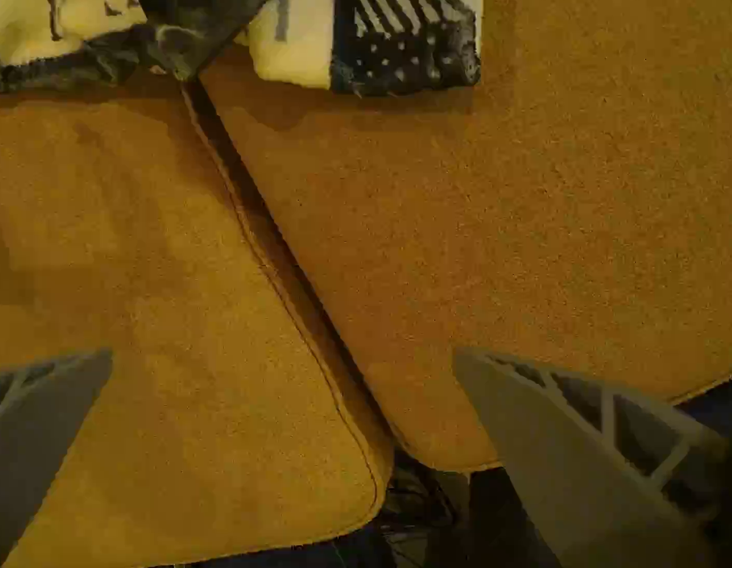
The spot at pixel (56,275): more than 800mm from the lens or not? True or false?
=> false
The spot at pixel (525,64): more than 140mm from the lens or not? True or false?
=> true
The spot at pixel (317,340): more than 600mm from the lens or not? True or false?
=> false
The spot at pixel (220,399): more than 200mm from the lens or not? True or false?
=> true
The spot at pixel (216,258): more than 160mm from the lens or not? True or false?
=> true
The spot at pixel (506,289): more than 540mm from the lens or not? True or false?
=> false
